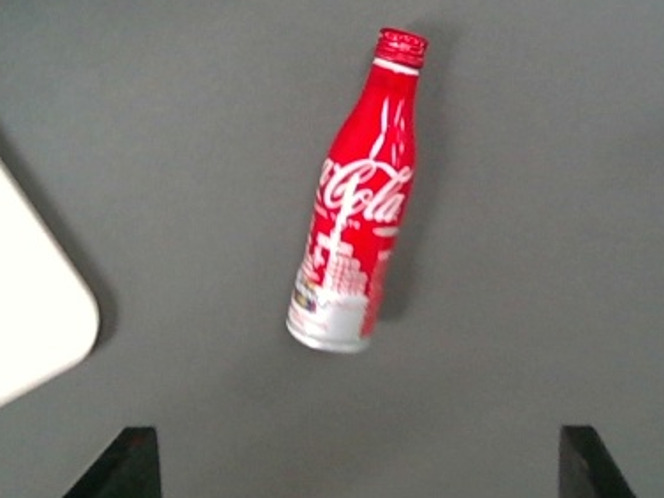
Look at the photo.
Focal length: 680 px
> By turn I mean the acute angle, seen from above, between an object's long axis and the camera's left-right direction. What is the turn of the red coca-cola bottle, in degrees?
77
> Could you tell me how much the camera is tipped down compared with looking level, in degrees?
73
